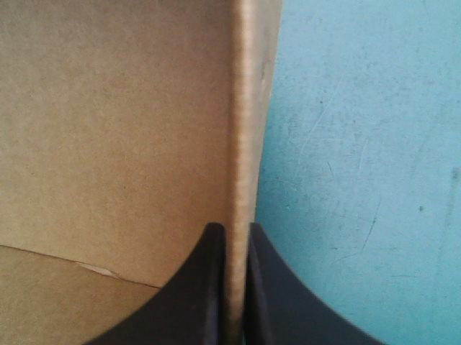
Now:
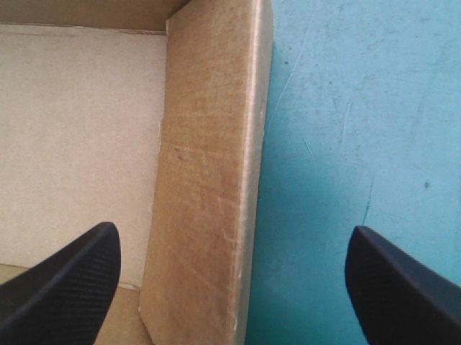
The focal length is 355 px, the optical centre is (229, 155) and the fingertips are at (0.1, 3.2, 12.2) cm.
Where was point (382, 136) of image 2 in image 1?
[390, 167]
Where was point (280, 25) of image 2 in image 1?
[319, 73]
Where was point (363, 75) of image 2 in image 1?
[380, 118]
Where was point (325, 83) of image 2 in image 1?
[350, 121]
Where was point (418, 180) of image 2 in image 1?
[414, 204]
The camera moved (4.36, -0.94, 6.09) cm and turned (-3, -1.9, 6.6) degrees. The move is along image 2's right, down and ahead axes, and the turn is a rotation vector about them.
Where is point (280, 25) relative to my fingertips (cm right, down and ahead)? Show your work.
Same point in image 1: (319, 73)
Lens distortion: small
Corrected for the turn = (319, 73) rotated by (3, 1.9, -6.6) degrees = (322, 42)
Shift in x = 322 - 280 = 42 px
Pixels from centre = 322 - 229 = 93 px
Depth = (focal length * move right - pixels from centre * move ahead) / shift = (355 * 4.36 - 93 * 6.09) / 42 = (1547.8 - 566.37) / 42 = 981.43 / 42 = 23.4 cm
Right of the camera = (x - centre x) * depth / focal length = (280 - 229) * 23.4 / 355 = 3.4 cm
Down from the camera = (y - centre y) * depth / focal length = (25 - 155) * 23.4 / 355 = -8.6 cm
Offset = (right, down, depth) - fingertips = (3.4, -8.6, 23.4) - (0.1, 3.2, 12.2) = (3.3, -11.8, 11.2) cm
If I closed now, would that point be between the fingertips? no
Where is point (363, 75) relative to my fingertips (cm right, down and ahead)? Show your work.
Same point in image 1: (380, 118)
Lens distortion: small
Corrected for the turn = (380, 118) rotated by (3, 1.9, -6.6) degrees = (389, 80)
Shift in x = 389 - 363 = 26 px
Pixels from centre = 389 - 229 = 160 px
Depth = (focal length * move right - pixels from centre * move ahead) / shift = (355 * 4.36 - 160 * 6.09) / 26 = (1547.8 - 974.4) / 26 = 573.4 / 26 = 22.1 cm
Right of the camera = (x - centre x) * depth / focal length = (363 - 229) * 22.1 / 355 = 8.3 cm
Down from the camera = (y - centre y) * depth / focal length = (75 - 155) * 22.1 / 355 = -5.0 cm
Offset = (right, down, depth) - fingertips = (8.3, -5.0, 22.1) - (0.1, 3.2, 12.2) = (8.2, -8.2, 9.9) cm
If I closed now, would that point be between the fingertips? no
